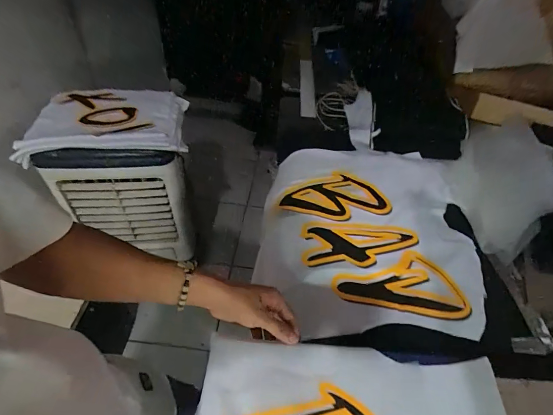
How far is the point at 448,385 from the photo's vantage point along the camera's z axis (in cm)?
43.6

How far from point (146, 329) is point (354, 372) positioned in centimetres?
110.1

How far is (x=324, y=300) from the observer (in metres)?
0.578

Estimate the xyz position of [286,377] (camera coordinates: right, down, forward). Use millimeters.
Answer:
(14, 227, 444)

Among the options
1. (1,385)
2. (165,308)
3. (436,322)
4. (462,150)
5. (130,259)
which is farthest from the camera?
(165,308)

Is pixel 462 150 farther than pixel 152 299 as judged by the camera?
Yes

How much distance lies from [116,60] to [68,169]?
64.8cm

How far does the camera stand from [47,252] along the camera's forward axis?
389 mm

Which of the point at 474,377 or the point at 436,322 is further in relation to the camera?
the point at 436,322

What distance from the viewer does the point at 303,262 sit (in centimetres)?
62.1

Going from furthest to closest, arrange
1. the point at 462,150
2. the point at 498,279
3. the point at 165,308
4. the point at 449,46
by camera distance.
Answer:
the point at 165,308
the point at 449,46
the point at 462,150
the point at 498,279

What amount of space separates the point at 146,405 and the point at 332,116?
918mm

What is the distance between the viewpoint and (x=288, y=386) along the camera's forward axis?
1.433 feet

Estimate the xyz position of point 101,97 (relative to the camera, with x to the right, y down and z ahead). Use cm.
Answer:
(-52.8, -33.2, 101.5)

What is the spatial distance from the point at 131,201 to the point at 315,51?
2.530 feet

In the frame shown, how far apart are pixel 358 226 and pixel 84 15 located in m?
1.321

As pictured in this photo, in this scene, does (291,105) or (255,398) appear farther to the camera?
(291,105)

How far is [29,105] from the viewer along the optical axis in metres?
1.028

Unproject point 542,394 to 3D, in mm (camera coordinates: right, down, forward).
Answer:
(453, 318, 560)

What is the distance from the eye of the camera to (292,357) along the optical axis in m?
0.461

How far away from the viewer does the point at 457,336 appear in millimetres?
563

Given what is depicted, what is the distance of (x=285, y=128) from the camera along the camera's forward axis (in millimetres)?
1175

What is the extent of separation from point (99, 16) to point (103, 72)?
0.248m
